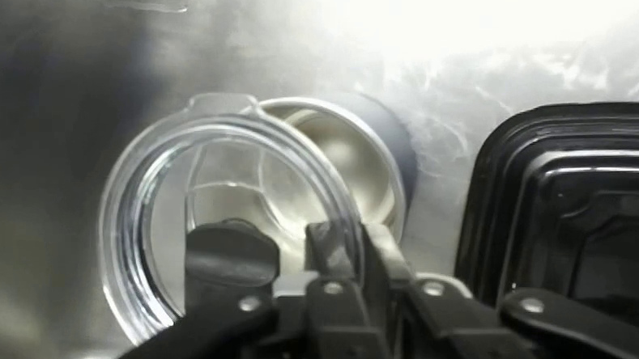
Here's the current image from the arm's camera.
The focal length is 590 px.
<question>Does the camera see the cup located at (355, 154) from a shorter distance than the lid located at (121, 222)? Format: JSON</question>
<answer>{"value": false}</answer>
<question>Does the camera see the surface at (565, 142) from a shorter distance than the surface at (189, 2)? Format: JSON</question>
<answer>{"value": true}</answer>
<question>Does the camera see the surface at (316, 88) from a shorter distance than the surface at (399, 330)? Format: JSON</question>
<answer>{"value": false}</answer>
<question>Where along the depth axis is the surface at (516, 113), counting from the camera? I need it in millimeters. Roughly is fine. Format: JSON</question>
<answer>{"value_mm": 312}</answer>
<question>Estimate the real-world distance between the lid located at (121, 222) and the cup located at (355, 154). I need it in millimeters. Roughly is fine. Format: JSON</question>
<answer>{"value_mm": 149}</answer>
